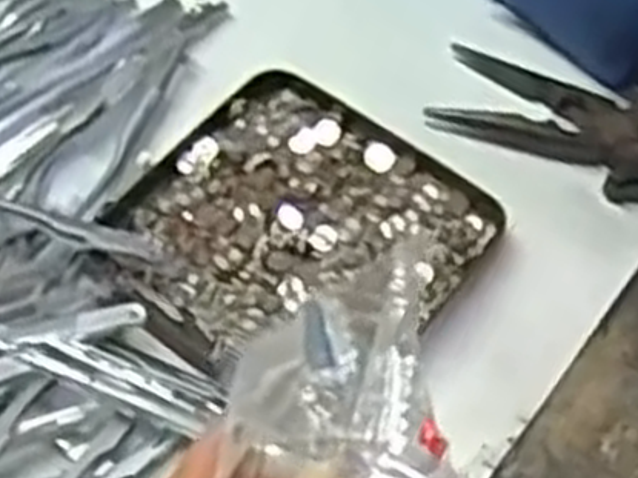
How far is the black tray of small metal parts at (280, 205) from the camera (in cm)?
37.5
